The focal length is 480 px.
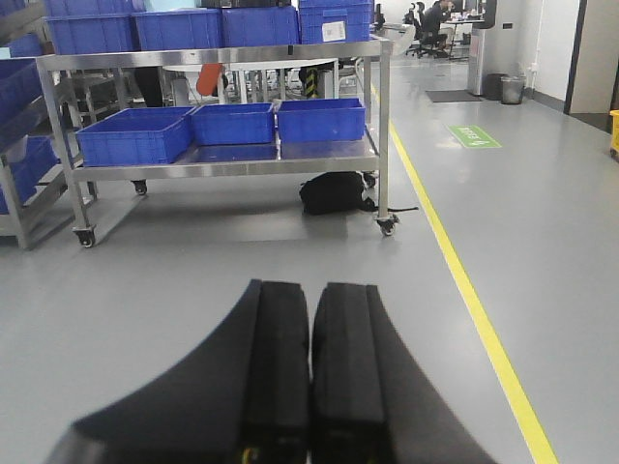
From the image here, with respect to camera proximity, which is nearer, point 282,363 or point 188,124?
point 282,363

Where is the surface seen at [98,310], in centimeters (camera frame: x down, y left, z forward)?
(38.7, 76.9, 186.1)

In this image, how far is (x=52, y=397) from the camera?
4.761ft

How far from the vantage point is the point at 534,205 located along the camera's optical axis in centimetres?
262.8

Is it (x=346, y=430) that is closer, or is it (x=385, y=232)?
(x=346, y=430)

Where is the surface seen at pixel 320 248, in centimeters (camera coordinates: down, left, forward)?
(17.7, -10.5, 219.8)

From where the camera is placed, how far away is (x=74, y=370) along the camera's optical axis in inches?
61.15

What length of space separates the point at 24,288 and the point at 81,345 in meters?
0.585

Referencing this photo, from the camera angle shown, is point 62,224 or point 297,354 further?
point 62,224

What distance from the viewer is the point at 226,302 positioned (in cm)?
188.9

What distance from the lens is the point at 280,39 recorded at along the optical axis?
2.019 m

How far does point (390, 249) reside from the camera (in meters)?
2.160

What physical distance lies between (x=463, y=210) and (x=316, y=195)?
80.2cm

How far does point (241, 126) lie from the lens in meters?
2.319

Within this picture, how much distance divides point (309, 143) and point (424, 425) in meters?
2.247

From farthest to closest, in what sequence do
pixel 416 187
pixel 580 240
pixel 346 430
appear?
pixel 416 187 → pixel 580 240 → pixel 346 430

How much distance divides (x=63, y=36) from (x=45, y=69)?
0.156 m

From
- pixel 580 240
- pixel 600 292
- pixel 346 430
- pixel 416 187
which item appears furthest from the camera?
pixel 416 187

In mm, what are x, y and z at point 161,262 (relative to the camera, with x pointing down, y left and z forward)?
(238, 625, 2199)

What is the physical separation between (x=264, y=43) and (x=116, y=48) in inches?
24.23

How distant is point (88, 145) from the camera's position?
2.206 m

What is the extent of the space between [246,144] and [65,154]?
0.834m

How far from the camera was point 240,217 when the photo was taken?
2606 millimetres
